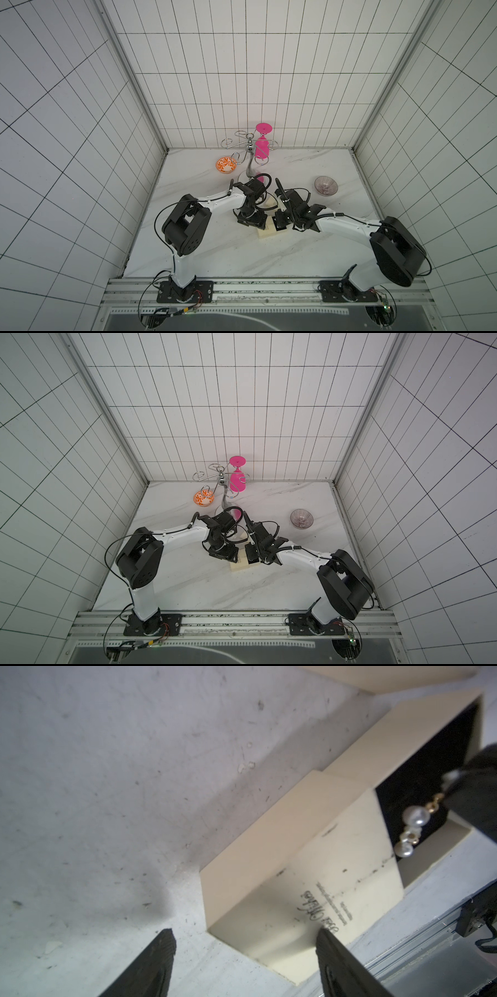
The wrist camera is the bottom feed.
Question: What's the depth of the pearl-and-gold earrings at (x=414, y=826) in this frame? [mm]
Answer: About 85 millimeters

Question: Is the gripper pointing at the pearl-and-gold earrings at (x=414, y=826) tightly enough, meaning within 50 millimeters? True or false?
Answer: False

